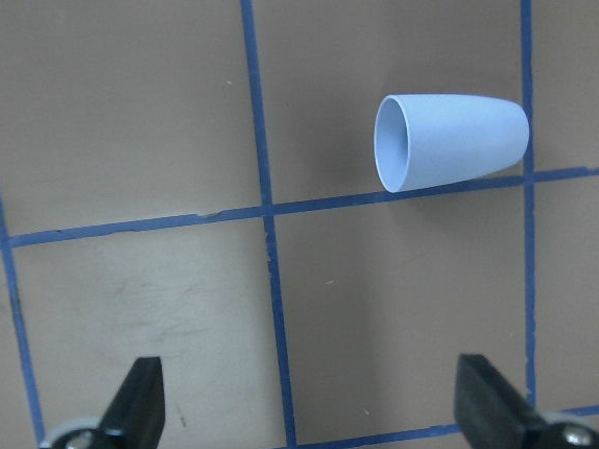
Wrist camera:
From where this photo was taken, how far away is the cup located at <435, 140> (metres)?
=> The camera is 0.369 metres from the cup located at <435, 140>.
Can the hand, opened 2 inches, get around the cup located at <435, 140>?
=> Nope.
